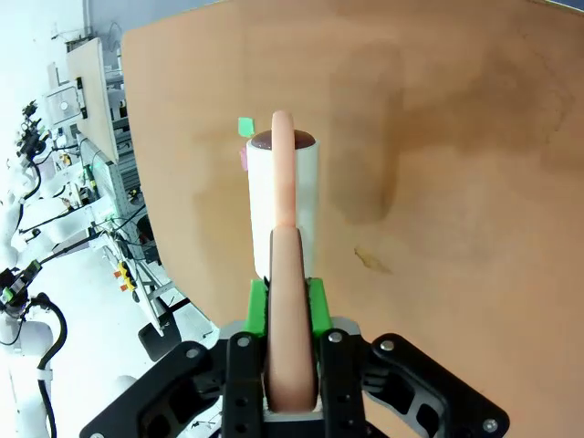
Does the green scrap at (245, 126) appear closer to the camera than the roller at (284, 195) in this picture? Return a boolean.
False

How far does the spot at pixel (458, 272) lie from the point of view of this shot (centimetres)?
22.1 cm from the camera.

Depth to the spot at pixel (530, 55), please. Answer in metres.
Depth: 0.131 m.

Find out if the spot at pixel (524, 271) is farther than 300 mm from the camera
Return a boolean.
False

